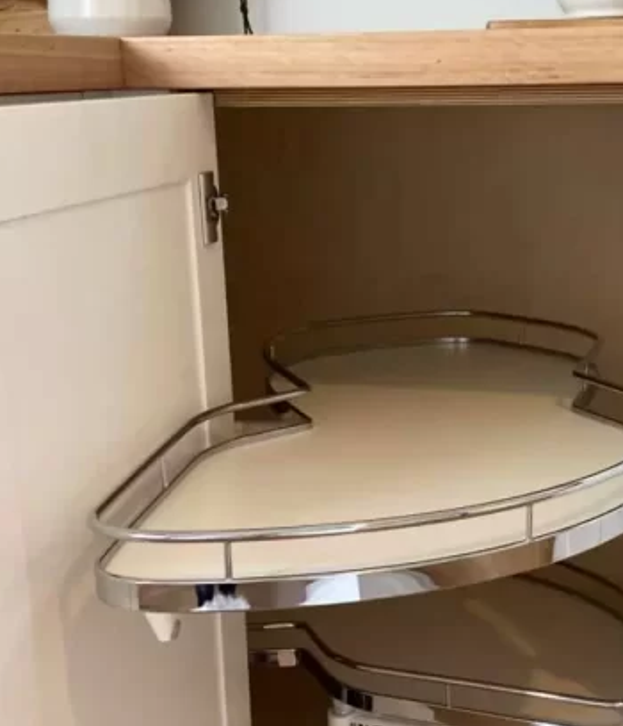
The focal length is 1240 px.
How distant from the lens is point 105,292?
2.94ft

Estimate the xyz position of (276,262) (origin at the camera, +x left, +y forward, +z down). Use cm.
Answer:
(4, 164, -13)

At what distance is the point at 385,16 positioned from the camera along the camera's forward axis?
58.0 inches

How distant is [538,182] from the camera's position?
1499 mm

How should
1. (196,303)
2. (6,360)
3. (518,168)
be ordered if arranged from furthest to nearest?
(518,168) → (196,303) → (6,360)

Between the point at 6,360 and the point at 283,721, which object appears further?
the point at 283,721

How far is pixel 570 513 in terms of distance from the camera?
2.90 ft

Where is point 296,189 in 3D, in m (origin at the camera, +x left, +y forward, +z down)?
(0.02, 1.61, -0.22)

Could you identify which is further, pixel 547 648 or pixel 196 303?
pixel 547 648

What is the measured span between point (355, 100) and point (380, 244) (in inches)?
21.5

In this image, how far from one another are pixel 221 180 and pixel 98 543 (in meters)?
0.87

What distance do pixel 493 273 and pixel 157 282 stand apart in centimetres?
65

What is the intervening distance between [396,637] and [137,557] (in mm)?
579

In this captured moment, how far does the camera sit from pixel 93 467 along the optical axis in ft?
2.87

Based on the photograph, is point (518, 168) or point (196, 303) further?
point (518, 168)

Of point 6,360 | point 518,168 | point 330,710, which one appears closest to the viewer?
point 6,360

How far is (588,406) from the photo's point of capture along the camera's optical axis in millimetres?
1230

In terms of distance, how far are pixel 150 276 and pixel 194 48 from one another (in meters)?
0.20

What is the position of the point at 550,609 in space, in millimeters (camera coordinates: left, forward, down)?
(-282, 1430, 290)

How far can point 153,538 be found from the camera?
0.78 m

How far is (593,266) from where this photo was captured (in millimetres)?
1495

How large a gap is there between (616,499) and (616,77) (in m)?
0.31

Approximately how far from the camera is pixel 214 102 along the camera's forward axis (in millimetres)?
1092
